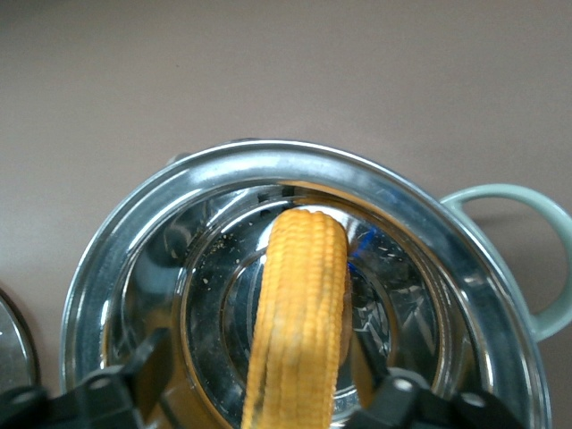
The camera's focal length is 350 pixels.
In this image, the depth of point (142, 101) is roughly 341 millimetres.
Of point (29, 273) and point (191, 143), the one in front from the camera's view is point (191, 143).
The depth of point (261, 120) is 308 millimetres.
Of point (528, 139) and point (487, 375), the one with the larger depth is point (528, 139).
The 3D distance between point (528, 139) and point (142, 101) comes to 339 millimetres.
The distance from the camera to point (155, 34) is 337 millimetres.
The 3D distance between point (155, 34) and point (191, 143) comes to 117 millimetres.
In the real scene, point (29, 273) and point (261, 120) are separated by 313 millimetres, point to point.
